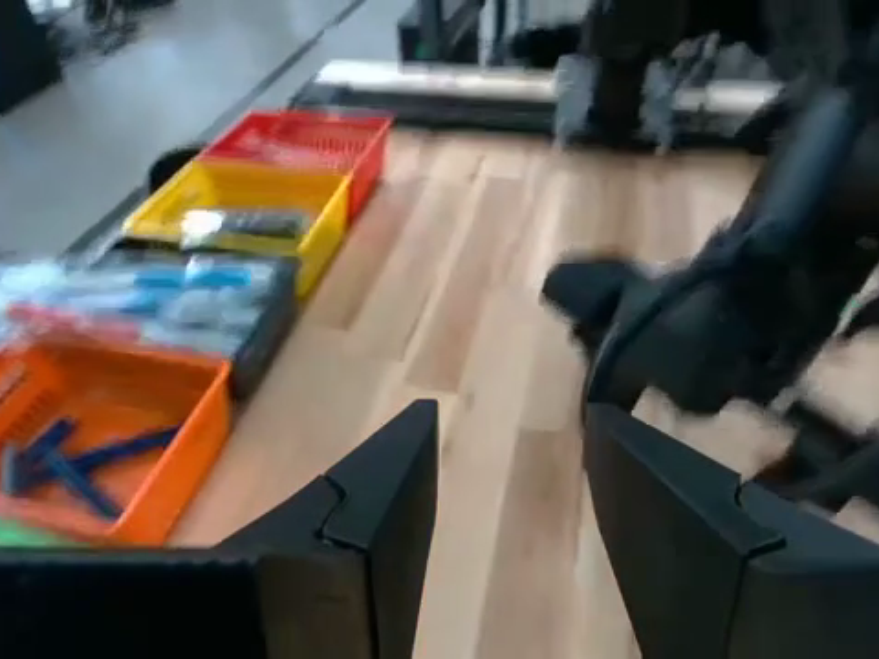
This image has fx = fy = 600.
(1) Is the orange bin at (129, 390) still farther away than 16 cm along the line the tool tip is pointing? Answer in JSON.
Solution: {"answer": true}
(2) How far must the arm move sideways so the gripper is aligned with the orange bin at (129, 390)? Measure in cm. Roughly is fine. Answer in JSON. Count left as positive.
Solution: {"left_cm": 23}
